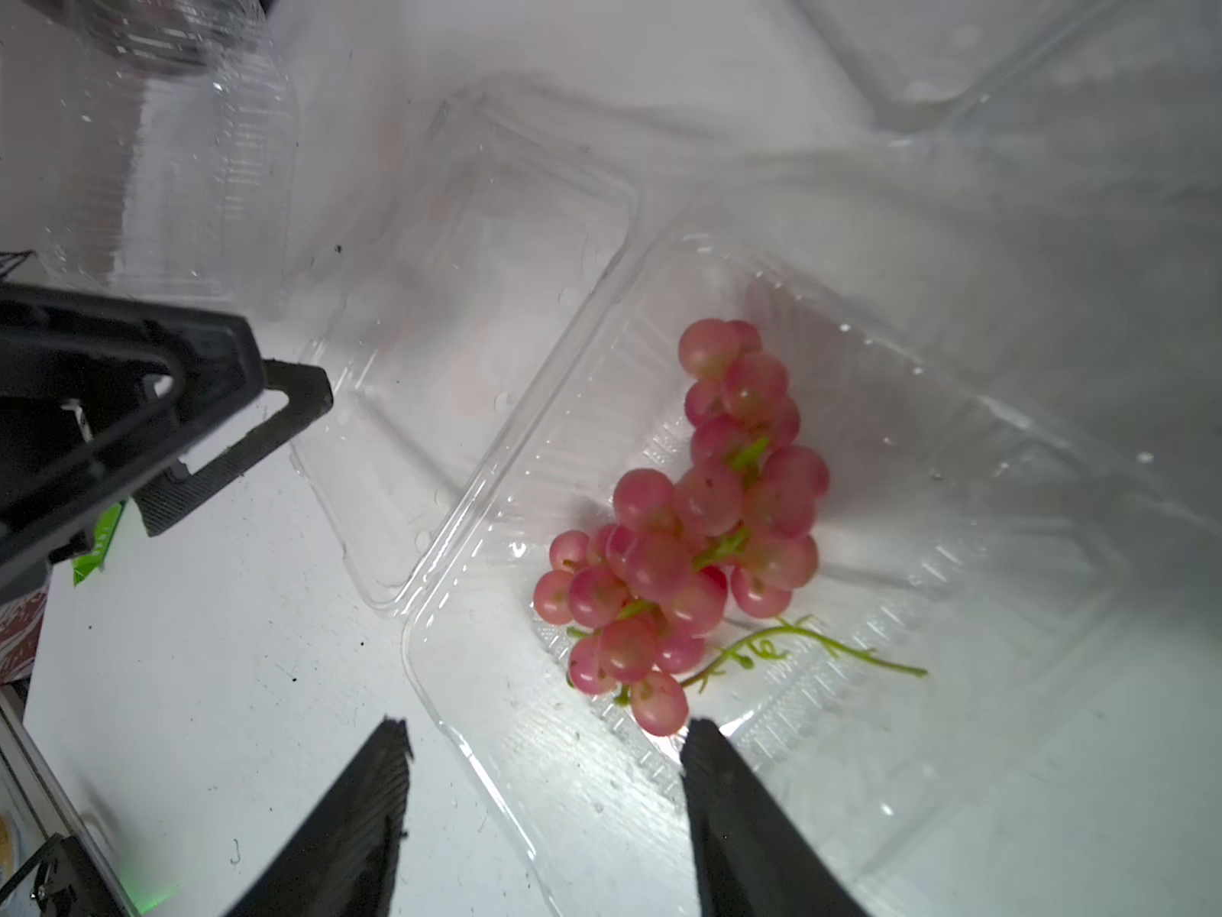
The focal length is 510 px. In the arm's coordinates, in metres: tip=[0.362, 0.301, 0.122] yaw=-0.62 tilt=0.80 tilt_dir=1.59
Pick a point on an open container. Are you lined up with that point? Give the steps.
Open container: at (943, 604)
Going straight down, the gripper lands at: (680, 660)
Offset right in the picture ~ 0.070 m
Offset up in the picture ~ 0.018 m
Picture right, in the arm's axes = (cos(yaw), sin(yaw)) = (cos(-0.62), sin(-0.62)) = (0.814, -0.581)
Picture up, in the arm's axes = (-sin(yaw), cos(yaw)) = (0.581, 0.814)
Move = offset right * picture right + offset up * picture up = 0.070 * (0.814, -0.581) + 0.018 * (0.581, 0.814) = (0.067, -0.026) m
New position = tip + move = (0.362, 0.301) + (0.067, -0.026) = (0.429, 0.275) m
Distance to move = sqrt(0.067**2 + (-0.026)**2) = 0.072 m
Lined up (within 0.02 m)? 0.072 >= 0.02, so no
